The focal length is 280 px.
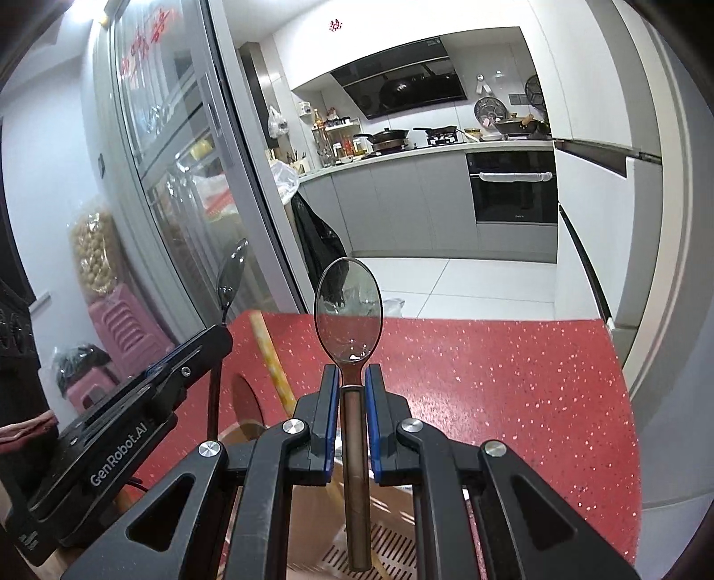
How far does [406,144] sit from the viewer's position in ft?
5.78

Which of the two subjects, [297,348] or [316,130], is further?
[316,130]

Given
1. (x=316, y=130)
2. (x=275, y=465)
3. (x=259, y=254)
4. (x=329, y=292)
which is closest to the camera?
(x=275, y=465)

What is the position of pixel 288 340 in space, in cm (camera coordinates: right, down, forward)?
(-11.3, 6.7, 49.8)

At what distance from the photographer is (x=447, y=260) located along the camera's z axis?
184.0 cm

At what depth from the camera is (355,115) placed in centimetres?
200.3

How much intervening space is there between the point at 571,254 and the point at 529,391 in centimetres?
72.8

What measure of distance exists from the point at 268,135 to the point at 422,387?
7.857 feet

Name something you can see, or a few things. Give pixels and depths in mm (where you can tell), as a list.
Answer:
- slotted wooden utensil holder (384,544)
- upright brown-handled steel spoon (349,308): 131 mm

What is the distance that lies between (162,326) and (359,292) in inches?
60.55

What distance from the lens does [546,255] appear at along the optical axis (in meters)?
1.41

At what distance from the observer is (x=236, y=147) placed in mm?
409

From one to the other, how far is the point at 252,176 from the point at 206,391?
403 millimetres

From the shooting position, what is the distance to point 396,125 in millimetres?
1899

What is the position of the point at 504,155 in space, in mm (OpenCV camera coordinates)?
(902, -869, 1249)

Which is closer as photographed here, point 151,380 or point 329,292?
point 151,380

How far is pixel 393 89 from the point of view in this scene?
1.68m

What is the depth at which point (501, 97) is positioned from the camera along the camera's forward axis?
1.34 metres
